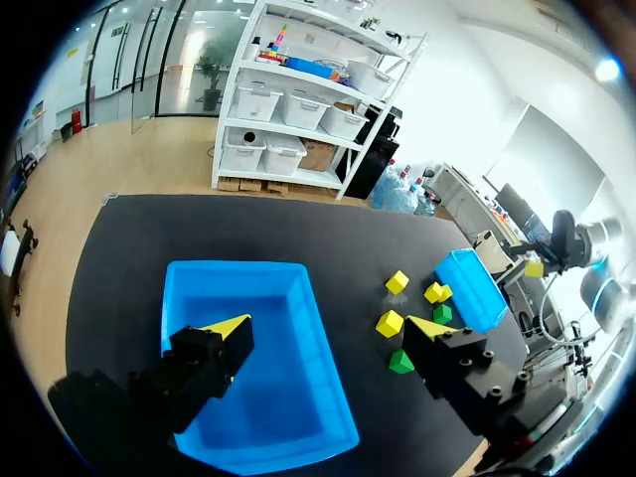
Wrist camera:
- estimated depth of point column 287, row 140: 149 centimeters.
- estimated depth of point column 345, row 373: 25 centimeters.
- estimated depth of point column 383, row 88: 118 centimeters.
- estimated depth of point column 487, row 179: 259 centimeters.
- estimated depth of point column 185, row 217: 31 centimeters.
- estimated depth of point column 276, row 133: 151 centimeters.
